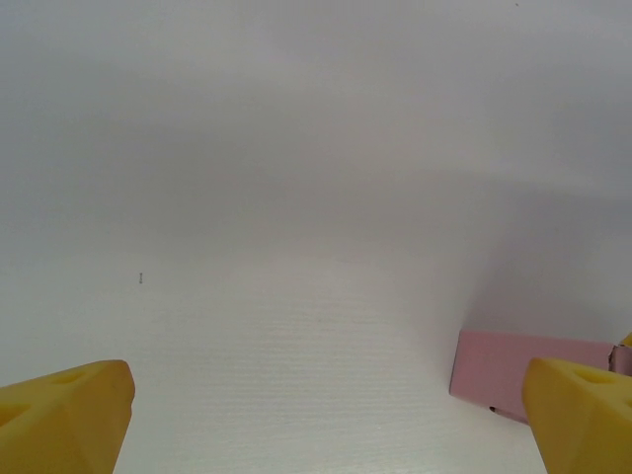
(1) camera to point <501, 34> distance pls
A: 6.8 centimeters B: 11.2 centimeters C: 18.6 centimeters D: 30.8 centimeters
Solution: D
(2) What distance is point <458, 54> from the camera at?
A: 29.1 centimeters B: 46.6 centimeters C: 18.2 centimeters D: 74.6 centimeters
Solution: A
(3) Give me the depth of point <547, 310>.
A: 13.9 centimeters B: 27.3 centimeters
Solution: B
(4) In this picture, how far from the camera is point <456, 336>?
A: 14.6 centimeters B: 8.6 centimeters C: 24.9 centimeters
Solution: C
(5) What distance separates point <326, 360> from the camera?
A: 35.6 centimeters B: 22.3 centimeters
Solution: B
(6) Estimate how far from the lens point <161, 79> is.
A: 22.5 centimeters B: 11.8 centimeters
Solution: A
